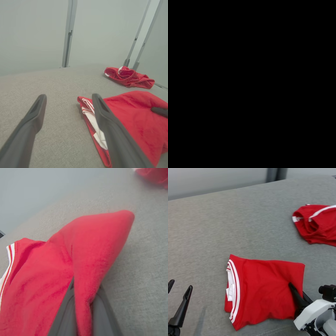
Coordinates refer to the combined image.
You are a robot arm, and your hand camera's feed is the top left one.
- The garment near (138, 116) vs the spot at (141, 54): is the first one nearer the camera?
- yes
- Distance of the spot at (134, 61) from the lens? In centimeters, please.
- approx. 133.3 centimeters
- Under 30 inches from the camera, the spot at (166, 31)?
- no
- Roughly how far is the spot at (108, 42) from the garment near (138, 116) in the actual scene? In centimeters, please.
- approx. 92.7 centimeters
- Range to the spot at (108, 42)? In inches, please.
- approx. 42.1 inches
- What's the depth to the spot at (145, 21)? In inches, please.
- approx. 45.8 inches
